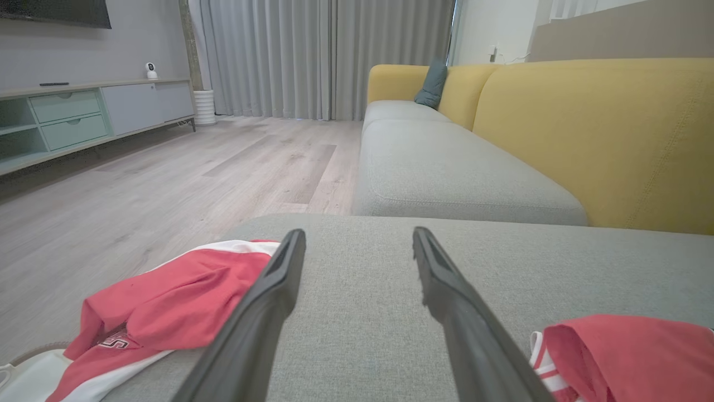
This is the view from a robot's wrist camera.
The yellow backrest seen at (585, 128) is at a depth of 0.72m.
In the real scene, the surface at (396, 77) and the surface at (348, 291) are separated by 2.72m, point to point.
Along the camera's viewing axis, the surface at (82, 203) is 1.28m out.
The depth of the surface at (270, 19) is 3.22m.
